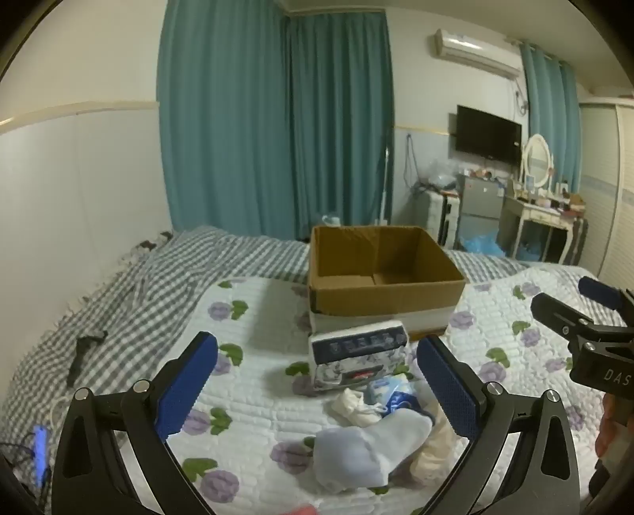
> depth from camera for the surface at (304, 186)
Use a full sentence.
The surface at (304, 186) sits 213 centimeters from the camera.
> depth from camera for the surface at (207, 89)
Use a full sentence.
The surface at (207, 89) sits 81 centimeters from the camera.
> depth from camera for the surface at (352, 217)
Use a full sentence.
The surface at (352, 217) sits 219 centimeters from the camera.
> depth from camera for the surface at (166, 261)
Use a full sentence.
The surface at (166, 261) sits 48 centimeters from the camera.
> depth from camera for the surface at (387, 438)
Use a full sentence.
The surface at (387, 438) sits 18 centimeters from the camera.
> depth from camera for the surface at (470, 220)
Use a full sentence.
The surface at (470, 220) sits 158 centimeters from the camera.
